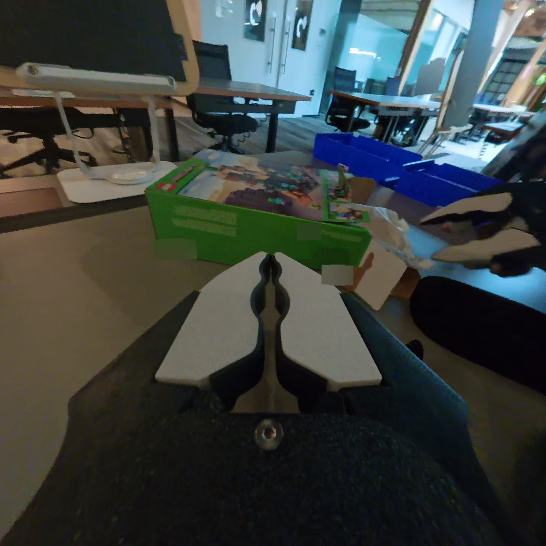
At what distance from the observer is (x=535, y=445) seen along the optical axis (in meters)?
0.203

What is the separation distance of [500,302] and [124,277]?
0.480m

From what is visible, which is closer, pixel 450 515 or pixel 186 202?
pixel 450 515

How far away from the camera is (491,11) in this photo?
814mm

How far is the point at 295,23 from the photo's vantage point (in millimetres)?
4450

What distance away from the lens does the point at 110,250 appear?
0.319 m

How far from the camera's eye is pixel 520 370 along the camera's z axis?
242 millimetres

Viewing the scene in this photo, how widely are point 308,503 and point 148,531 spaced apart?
26 mm

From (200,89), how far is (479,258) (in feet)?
5.918

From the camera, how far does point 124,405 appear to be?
0.189 ft

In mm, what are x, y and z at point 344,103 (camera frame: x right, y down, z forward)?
(963, -2301, 3173)

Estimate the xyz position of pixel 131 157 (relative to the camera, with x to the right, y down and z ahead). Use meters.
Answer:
(-0.878, -0.717, 1.457)

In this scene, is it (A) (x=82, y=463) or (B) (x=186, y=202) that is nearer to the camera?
(A) (x=82, y=463)

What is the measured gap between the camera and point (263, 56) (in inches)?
175.18

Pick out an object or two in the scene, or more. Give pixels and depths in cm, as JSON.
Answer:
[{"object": "green lego box", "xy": [250, 231], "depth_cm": 28.4}, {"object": "grey table", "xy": [68, 295], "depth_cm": 25.8}, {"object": "crumpled white paper bag", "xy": [390, 231], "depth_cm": 34.8}]

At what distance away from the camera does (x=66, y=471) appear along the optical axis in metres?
0.047

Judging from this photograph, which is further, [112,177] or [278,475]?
[112,177]

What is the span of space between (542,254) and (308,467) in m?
0.338
